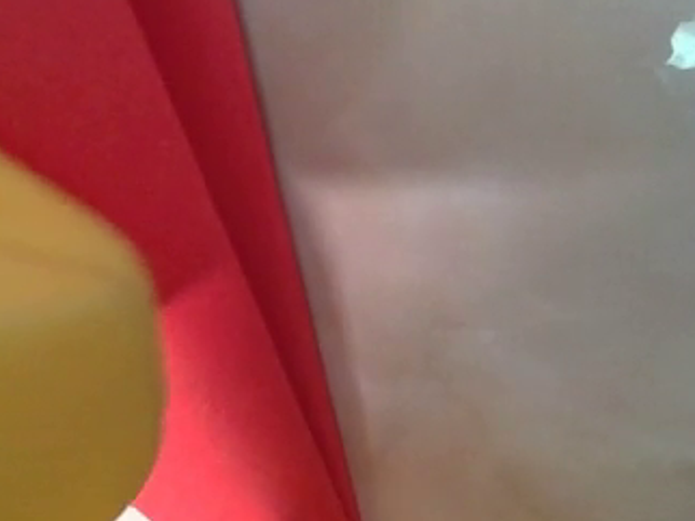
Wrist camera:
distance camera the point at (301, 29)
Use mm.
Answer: 76 millimetres
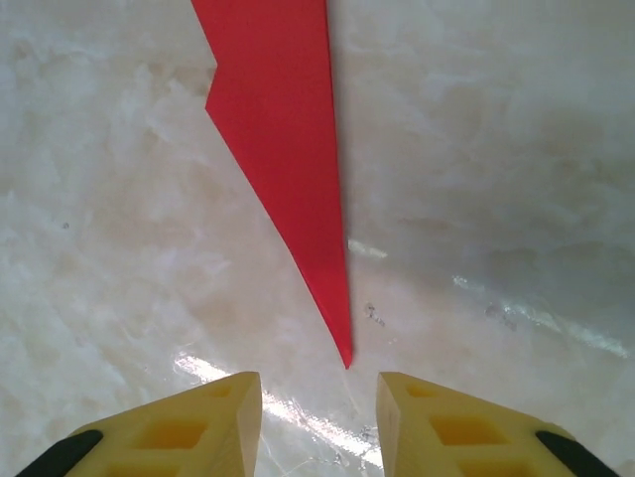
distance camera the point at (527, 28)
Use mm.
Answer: 165 millimetres
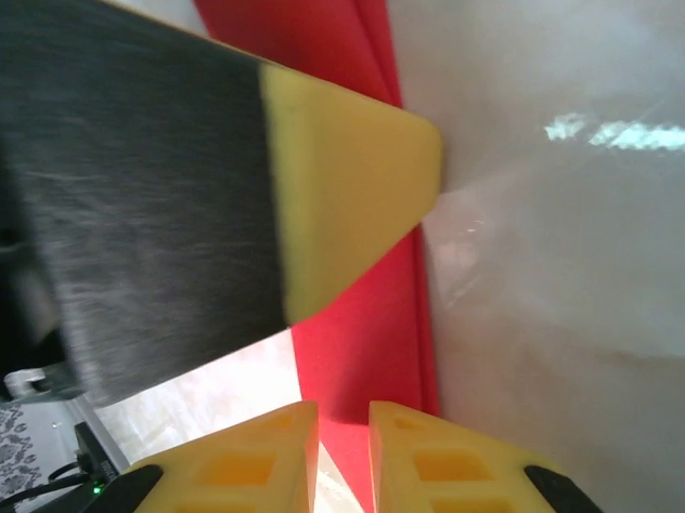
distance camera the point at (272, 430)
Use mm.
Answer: 75 millimetres
